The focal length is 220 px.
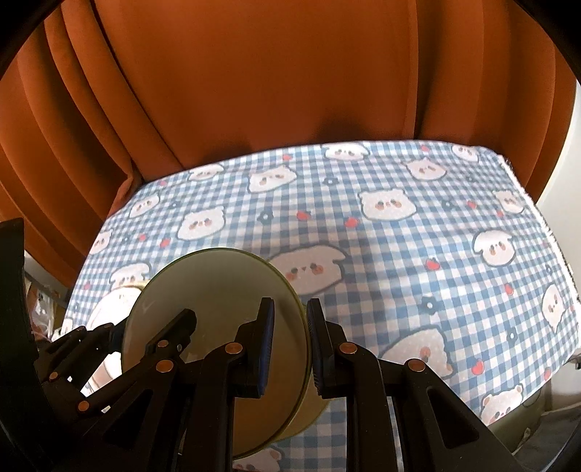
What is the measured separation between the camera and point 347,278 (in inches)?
11.29

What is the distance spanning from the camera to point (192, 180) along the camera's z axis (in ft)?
1.60

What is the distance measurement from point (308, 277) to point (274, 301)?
18.3cm

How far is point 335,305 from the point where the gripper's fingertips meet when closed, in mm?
153

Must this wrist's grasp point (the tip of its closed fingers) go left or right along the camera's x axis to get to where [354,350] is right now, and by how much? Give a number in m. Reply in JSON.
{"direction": "right", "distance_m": 0.023}

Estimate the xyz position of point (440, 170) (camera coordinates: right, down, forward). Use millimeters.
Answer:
(337, -174, 391)

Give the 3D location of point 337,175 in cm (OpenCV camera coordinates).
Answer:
(9.6, -14.4, 41.7)

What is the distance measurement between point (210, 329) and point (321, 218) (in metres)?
0.26

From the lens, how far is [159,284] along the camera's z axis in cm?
13.2

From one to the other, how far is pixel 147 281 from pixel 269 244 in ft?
0.74

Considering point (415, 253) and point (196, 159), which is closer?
point (415, 253)

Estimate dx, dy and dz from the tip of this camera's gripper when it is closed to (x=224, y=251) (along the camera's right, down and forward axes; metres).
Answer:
(-0.039, -0.035, 0.001)

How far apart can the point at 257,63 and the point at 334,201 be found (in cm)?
31.4

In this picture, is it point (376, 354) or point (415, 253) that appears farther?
point (415, 253)

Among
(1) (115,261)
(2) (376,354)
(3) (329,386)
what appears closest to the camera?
(3) (329,386)

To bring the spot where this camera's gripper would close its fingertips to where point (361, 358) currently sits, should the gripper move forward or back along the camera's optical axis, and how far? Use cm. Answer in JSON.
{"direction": "back", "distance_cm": 6.0}

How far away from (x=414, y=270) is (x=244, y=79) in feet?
1.50

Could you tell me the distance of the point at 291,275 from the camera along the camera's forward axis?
0.30 metres

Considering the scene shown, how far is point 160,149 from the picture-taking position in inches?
17.94

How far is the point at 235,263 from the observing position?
0.427 ft

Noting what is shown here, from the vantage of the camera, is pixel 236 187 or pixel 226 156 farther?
pixel 226 156

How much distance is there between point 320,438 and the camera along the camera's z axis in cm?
17.6

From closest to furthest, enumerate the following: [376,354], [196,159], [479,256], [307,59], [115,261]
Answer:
[376,354] → [479,256] → [307,59] → [115,261] → [196,159]

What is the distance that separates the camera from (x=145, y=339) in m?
0.12

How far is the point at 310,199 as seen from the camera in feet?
1.27

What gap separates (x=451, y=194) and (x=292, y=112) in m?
0.37

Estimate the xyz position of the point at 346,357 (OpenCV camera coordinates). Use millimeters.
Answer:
(20, 38, 70)
